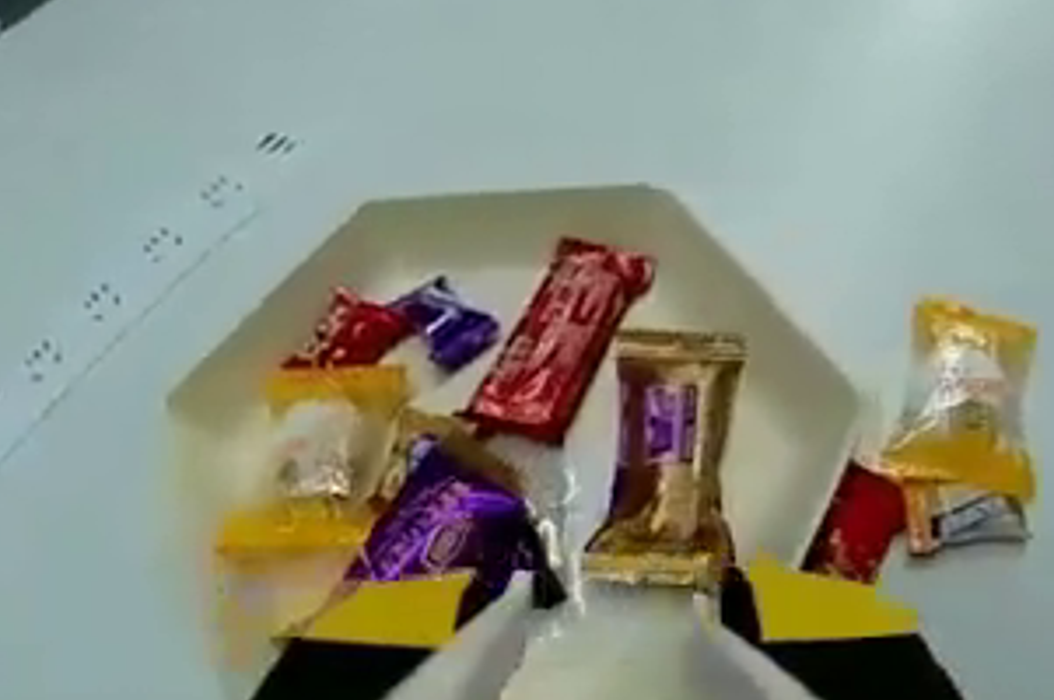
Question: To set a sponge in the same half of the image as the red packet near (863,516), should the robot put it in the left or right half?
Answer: right

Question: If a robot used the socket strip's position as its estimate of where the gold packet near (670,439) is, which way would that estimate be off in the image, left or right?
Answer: left

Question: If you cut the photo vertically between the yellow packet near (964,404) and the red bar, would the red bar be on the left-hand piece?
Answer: yes

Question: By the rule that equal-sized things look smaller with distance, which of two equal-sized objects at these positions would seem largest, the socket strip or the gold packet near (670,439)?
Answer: the gold packet

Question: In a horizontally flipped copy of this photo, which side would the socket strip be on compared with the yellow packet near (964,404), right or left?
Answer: right

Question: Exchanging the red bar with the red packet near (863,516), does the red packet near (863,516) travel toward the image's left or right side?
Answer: left

